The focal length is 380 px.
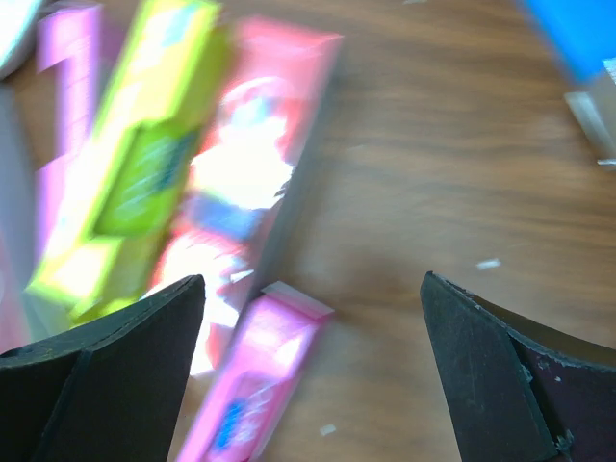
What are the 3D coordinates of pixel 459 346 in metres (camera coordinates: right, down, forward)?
(0.042, 0.032, 0.111)

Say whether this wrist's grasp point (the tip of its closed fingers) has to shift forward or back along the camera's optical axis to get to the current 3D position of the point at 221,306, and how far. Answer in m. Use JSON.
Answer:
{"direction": "forward", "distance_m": 0.057}

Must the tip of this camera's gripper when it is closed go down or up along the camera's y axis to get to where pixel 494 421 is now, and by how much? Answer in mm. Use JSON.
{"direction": "down", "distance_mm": 26}

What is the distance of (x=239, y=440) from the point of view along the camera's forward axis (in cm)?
21.4

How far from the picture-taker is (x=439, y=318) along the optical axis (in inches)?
5.10

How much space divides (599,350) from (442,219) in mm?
155

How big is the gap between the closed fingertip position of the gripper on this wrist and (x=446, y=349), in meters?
0.055

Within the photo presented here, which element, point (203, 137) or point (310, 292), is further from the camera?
point (310, 292)

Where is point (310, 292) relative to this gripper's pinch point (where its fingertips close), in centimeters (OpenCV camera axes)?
(-0.2, 1.7, 8.9)

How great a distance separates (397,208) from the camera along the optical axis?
0.229m

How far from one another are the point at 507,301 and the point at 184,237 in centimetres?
18.8

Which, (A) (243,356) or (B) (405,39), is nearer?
(A) (243,356)

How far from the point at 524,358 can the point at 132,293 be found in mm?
191

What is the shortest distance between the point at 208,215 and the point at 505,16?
0.208 metres

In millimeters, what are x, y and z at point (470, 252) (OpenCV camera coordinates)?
(90, 9, 221)

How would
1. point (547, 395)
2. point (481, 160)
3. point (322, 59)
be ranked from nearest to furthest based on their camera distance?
point (547, 395) → point (322, 59) → point (481, 160)

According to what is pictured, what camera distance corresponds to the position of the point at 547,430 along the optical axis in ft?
0.226

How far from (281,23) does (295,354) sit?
0.683 feet

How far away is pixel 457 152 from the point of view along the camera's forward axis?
224 mm

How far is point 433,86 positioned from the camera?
227 millimetres

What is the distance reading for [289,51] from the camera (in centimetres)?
20.2

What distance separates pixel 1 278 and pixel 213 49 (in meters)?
0.193

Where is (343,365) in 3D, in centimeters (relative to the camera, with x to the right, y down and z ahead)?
(1.7, 7.9, 23.3)

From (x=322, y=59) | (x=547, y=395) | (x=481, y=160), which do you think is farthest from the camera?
(x=481, y=160)

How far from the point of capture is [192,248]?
0.690 ft

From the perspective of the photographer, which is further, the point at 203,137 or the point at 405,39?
the point at 405,39

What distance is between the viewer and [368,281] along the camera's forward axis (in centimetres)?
23.1
